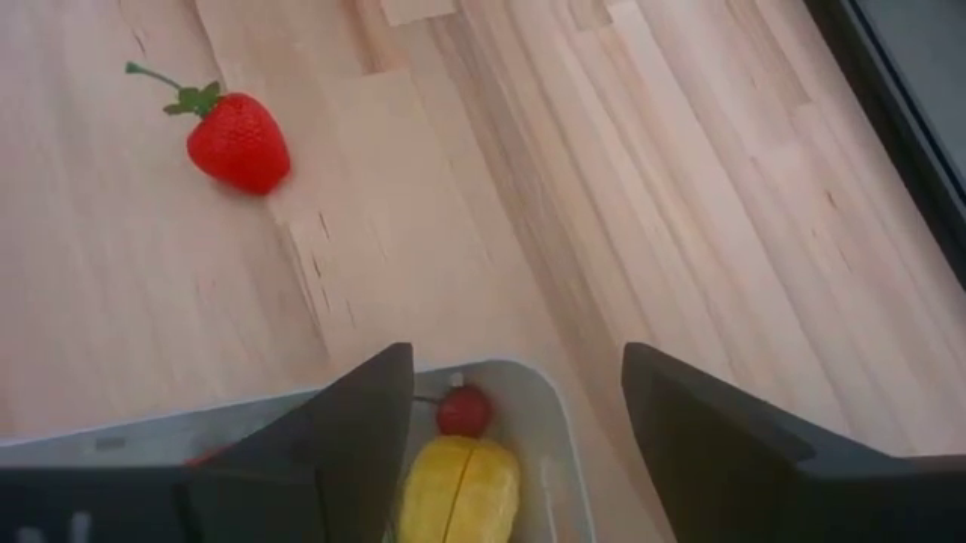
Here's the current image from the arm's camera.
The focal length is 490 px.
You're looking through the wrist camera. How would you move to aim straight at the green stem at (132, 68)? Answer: left by 18.2 cm / up by 6.6 cm
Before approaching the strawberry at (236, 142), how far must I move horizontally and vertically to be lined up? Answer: left by 11.8 cm / up by 3.4 cm
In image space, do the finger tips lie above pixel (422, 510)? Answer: yes
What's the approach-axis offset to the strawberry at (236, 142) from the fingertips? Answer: around 12.7 cm
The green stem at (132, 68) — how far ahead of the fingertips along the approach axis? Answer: around 16.3 cm
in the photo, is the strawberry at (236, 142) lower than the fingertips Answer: no
